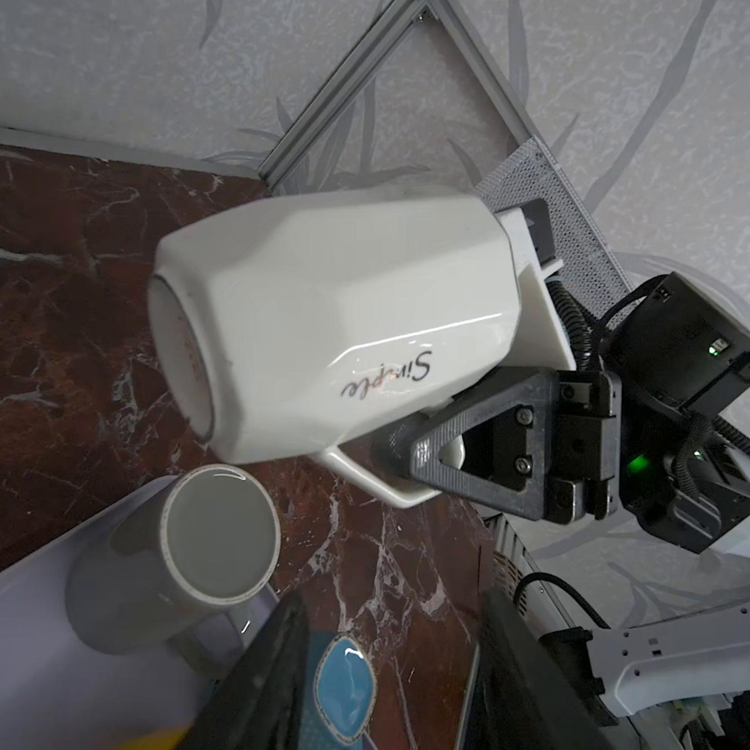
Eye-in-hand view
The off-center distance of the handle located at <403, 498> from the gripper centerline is 0.5 centimeters right.
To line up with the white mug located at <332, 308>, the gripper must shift left.
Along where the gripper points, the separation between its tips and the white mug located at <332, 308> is 4.5 centimeters.
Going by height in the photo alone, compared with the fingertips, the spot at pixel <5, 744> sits lower.
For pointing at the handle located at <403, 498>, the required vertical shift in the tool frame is down.
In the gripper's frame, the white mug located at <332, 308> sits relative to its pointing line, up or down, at 5.2 centimeters up.
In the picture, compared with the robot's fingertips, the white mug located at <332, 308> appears higher.
